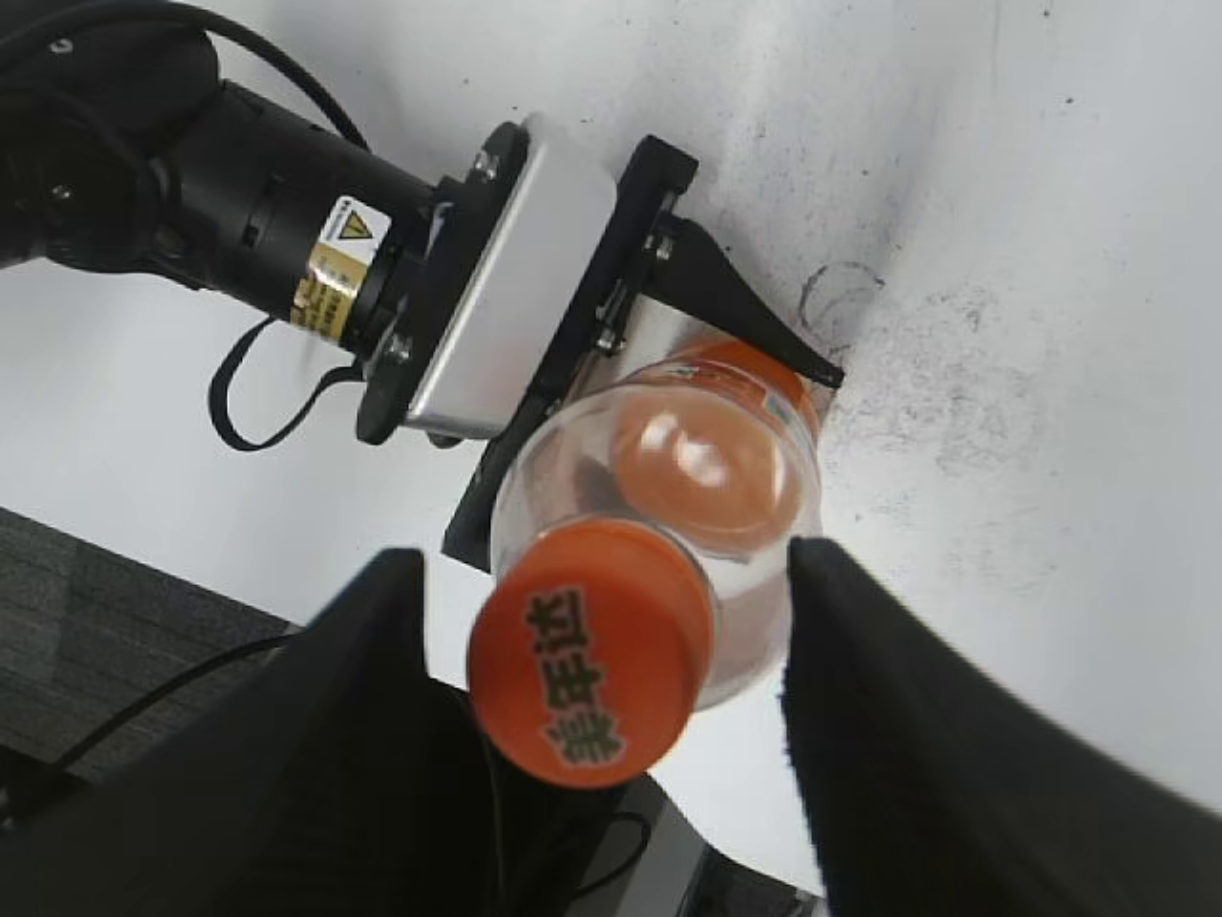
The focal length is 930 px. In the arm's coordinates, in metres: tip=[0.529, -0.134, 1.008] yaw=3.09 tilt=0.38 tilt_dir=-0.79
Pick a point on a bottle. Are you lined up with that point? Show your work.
Bottle: at (652, 507)
Where the gripper would land: (606, 618)
Gap right in the picture ≈ 0.000 m
Gap up in the picture ≈ 0.008 m
Picture right, in the arm's axes = (cos(yaw), sin(yaw)) = (cos(3.09), sin(3.09)) = (-0.999, 0.052)
Picture up, in the arm's axes = (-sin(yaw), cos(yaw)) = (-0.052, -0.999)
Move = gap right × picture right + gap up × picture up = 0.000 × (-0.999, 0.052) + 0.008 × (-0.052, -0.999) = (0.000, -0.008) m
Goal = tip + move = (0.529, -0.134) + (0.000, -0.008) = (0.529, -0.142) m
Distance to move = √(0.000² + (-0.008)²) = 0.008 m
Lined up (within 0.02 m)? 0.008 < 0.02, so yes
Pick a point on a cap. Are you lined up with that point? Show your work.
Cap: at (592, 640)
Where the gripper would land: (606, 618)
Gap right in the picture ≈ 0.003 m
Gap up in the picture ≈ 0.004 m
Picture right, in the arm's axes = (cos(yaw), sin(yaw)) = (cos(3.09), sin(3.09)) = (-0.999, 0.052)
Picture up, in the arm's axes = (-sin(yaw), cos(yaw)) = (-0.052, -0.999)
Move = gap right × picture right + gap up × picture up = 0.003 × (-0.999, 0.052) + 0.004 × (-0.052, -0.999) = (-0.003, -0.004) m
Goal = tip + move = (0.529, -0.134) + (-0.003, -0.004) = (0.526, -0.138) m
Distance to move = √((-0.003)² + (-0.004)²) = 0.005 m
Lined up (within 0.02 m)? 0.005 < 0.02, so yes
